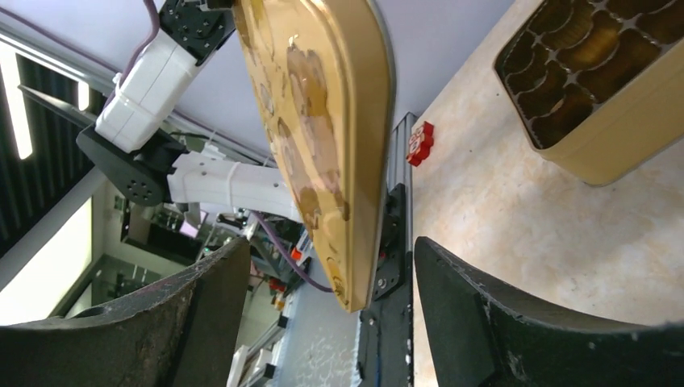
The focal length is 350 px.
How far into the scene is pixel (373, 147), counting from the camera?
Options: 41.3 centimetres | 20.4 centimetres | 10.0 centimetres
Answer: 10.0 centimetres
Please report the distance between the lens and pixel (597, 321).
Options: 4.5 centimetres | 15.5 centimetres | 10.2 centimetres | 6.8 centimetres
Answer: 6.8 centimetres
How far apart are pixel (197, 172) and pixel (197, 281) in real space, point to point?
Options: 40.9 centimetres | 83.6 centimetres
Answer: 40.9 centimetres
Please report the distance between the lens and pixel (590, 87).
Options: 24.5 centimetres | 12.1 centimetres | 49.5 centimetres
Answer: 24.5 centimetres
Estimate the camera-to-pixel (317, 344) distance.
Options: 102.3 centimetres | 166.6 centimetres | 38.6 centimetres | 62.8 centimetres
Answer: 62.8 centimetres
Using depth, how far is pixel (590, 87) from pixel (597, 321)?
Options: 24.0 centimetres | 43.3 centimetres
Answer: 24.0 centimetres
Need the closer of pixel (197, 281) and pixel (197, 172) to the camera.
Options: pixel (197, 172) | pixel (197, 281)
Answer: pixel (197, 281)
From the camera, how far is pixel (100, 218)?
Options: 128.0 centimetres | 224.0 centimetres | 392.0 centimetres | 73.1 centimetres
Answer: 392.0 centimetres
